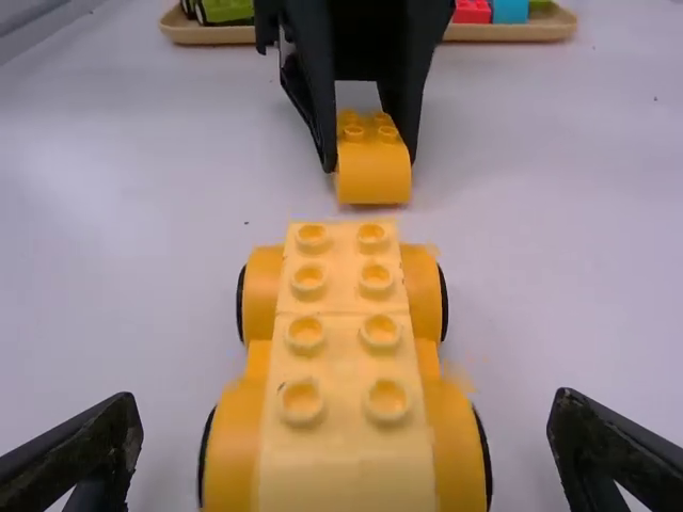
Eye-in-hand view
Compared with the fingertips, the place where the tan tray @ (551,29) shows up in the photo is higher.
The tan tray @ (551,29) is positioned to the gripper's right.
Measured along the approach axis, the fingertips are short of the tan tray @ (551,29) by 34 centimeters.
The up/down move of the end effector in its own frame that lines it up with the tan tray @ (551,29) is 10 centimeters up.
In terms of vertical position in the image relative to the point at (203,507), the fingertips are further up.
